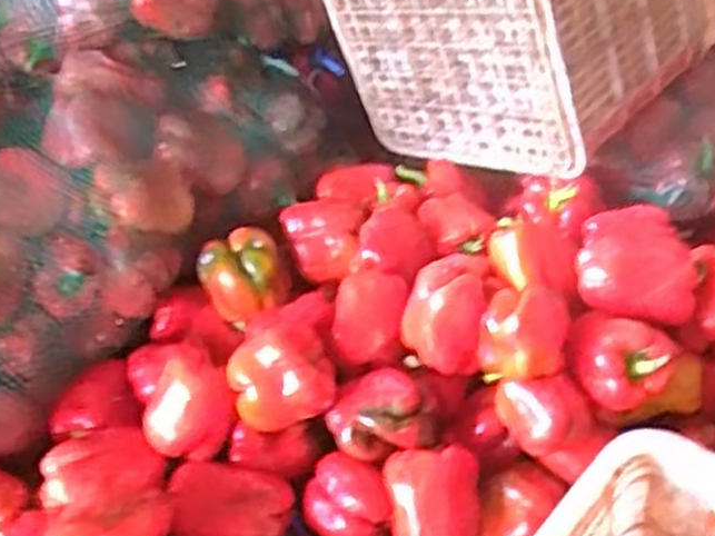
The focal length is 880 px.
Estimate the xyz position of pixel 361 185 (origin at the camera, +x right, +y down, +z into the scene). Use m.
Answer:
(0.007, -0.106, 1.134)

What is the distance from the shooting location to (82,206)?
101.4 centimetres

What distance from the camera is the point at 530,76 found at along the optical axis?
3.194ft

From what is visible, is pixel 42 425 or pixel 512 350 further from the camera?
pixel 42 425

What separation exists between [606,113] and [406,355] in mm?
379

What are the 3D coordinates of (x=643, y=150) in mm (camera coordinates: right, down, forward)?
(368, -151, 1120)

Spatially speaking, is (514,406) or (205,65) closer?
(514,406)

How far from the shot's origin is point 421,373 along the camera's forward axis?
92.0 centimetres

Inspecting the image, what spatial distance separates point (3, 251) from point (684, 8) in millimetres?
840

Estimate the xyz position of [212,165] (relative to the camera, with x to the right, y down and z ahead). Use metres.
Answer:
(-0.175, -0.125, 1.098)

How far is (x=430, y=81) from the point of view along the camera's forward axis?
1097 mm

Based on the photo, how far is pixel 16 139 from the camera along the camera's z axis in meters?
1.15

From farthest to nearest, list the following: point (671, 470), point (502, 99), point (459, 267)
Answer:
point (502, 99)
point (459, 267)
point (671, 470)

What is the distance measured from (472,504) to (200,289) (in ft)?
1.33

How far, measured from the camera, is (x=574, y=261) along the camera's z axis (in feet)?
2.98

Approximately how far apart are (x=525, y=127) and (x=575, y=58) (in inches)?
3.75

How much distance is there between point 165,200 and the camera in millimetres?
1065

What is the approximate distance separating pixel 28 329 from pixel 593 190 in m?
0.67

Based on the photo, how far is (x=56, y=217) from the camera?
100.9 centimetres

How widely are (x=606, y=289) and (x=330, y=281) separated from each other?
1.111ft

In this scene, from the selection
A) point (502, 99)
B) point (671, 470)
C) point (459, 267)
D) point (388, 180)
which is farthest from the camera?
point (388, 180)

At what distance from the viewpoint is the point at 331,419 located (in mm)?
910

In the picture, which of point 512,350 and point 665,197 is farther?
point 665,197
